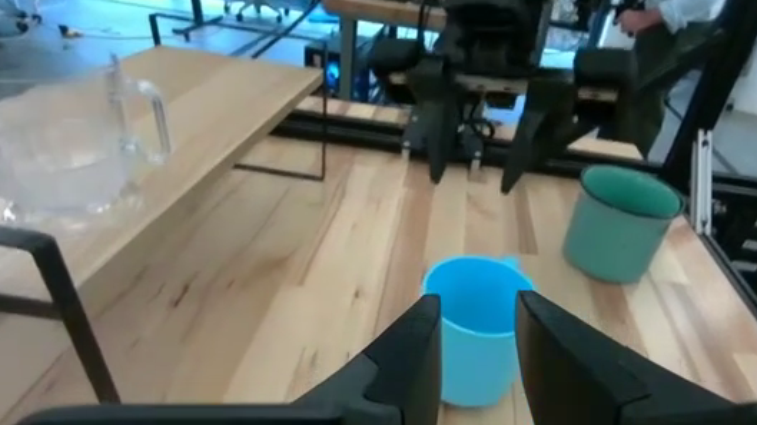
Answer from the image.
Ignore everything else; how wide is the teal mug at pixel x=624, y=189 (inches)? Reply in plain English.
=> Something like 3.7in.
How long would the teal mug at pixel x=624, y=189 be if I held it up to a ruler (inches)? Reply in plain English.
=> It comes to about 5.2in.
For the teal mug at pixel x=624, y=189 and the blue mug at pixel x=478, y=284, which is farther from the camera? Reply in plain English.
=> The teal mug, it's more distant.
